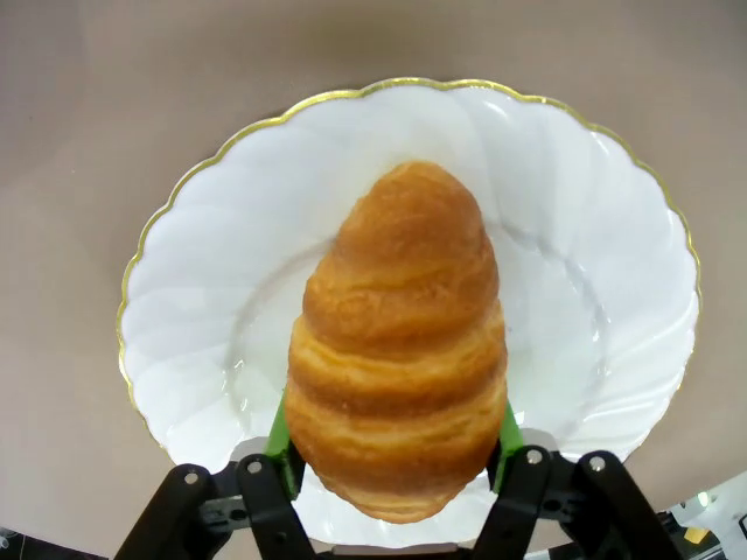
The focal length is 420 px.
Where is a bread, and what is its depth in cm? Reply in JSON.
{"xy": [398, 351], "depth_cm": 9.2}
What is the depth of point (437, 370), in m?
0.093
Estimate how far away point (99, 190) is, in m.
0.115
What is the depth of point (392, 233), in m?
0.087
